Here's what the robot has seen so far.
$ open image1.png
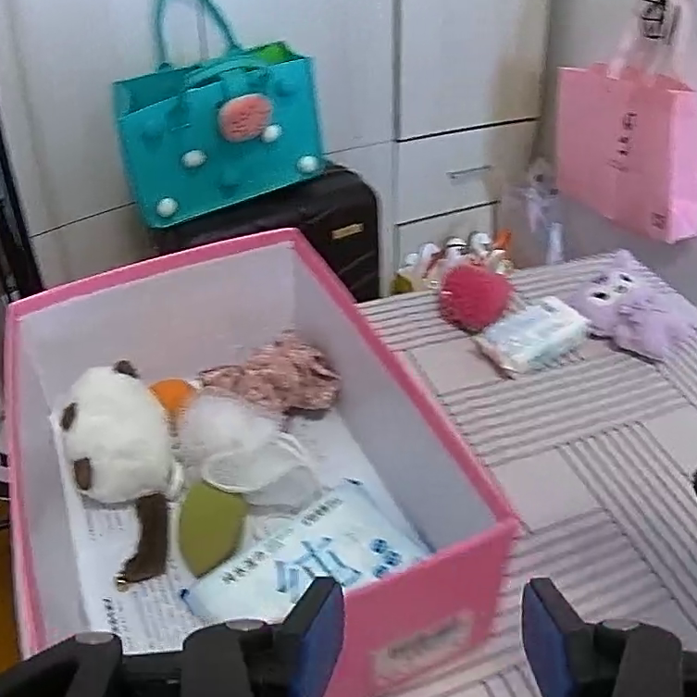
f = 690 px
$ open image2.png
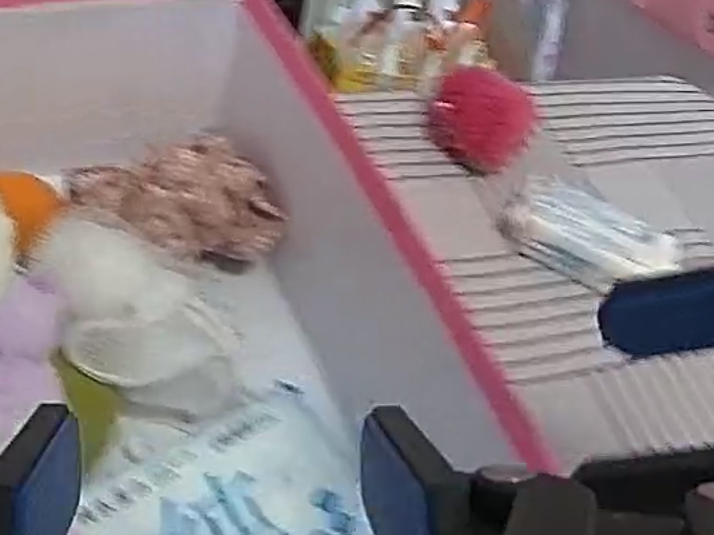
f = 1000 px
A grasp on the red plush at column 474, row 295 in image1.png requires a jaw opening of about 5.6 cm.
